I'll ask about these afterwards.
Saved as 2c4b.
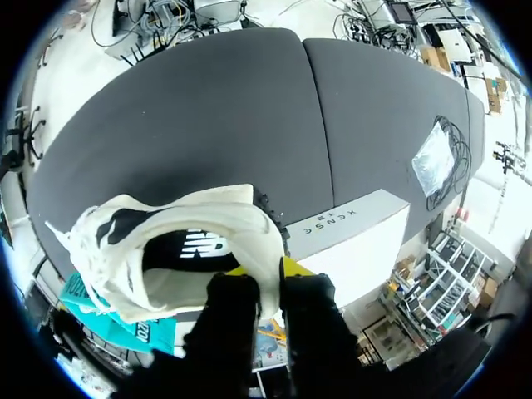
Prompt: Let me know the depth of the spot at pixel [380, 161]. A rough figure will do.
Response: 36 cm, roughly.

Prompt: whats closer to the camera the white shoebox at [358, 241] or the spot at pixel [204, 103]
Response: Looks like the spot at pixel [204, 103].

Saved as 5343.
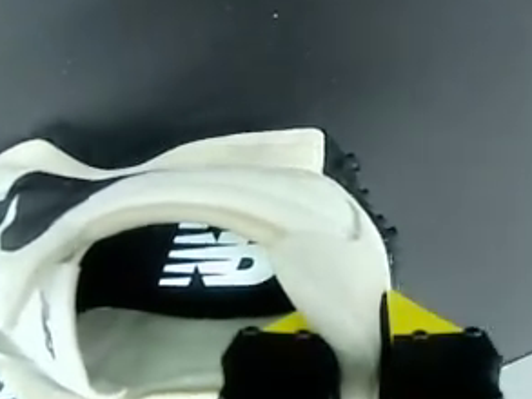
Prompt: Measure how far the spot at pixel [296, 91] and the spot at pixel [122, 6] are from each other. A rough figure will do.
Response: It comes to 12 cm.

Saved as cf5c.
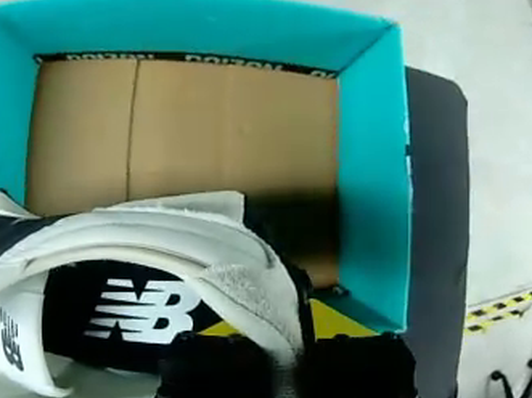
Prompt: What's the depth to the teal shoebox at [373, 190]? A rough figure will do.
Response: Maybe 33 cm.

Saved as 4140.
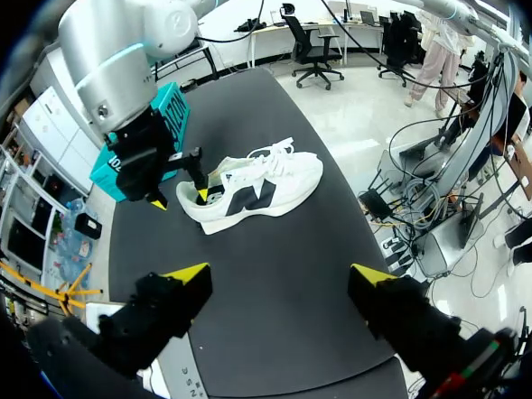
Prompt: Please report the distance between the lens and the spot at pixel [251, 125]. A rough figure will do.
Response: Around 55 cm.

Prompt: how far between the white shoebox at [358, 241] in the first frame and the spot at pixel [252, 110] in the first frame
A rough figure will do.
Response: They're about 31 cm apart.

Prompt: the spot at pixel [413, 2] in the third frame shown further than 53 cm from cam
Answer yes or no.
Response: yes

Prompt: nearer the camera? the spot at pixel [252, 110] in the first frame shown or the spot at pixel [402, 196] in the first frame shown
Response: It looks like the spot at pixel [252, 110] in the first frame shown is nearer.

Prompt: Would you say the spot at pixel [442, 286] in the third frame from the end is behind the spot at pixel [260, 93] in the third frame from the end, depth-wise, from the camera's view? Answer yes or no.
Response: yes

